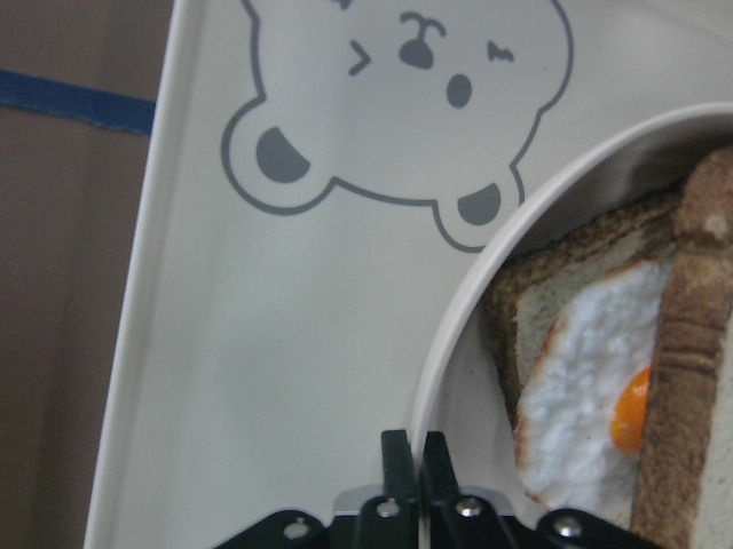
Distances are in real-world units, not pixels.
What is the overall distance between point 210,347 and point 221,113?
71 millimetres

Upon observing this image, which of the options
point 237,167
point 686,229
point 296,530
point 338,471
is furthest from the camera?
point 338,471

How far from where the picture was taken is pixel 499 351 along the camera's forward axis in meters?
0.162

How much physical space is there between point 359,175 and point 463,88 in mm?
47

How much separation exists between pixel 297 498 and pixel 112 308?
89mm

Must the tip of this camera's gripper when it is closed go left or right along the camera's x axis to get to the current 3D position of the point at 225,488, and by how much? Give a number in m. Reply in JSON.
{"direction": "left", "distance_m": 0.060}

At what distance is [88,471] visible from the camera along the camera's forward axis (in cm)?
16.3

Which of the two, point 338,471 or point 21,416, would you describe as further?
point 338,471

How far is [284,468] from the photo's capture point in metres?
0.180

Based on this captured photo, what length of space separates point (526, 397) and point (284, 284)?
0.266ft

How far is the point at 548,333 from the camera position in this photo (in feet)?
0.500

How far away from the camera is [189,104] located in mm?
154

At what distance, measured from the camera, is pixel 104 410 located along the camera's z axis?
0.161 m

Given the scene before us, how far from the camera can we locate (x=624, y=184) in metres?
0.161

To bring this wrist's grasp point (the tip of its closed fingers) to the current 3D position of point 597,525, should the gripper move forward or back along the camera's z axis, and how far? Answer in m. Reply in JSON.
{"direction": "back", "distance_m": 0.056}

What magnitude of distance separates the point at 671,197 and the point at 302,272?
0.115 meters

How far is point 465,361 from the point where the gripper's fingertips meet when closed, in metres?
0.036

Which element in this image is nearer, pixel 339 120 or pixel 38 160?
pixel 38 160

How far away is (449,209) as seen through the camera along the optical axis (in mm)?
184

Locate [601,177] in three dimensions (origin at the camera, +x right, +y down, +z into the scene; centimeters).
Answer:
(6.7, -2.9, 15.4)

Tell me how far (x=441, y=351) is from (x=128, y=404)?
94mm

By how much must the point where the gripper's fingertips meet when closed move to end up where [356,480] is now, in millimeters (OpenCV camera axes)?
(-17, 16, 30)

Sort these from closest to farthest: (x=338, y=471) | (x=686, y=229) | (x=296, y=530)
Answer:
(x=296, y=530) < (x=686, y=229) < (x=338, y=471)

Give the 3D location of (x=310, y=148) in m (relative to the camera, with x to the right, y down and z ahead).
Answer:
(-0.018, -0.040, 0.166)

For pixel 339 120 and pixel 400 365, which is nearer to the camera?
pixel 339 120

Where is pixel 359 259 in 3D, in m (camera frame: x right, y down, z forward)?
(-0.004, -0.006, 0.177)

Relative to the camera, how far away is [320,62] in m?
0.163
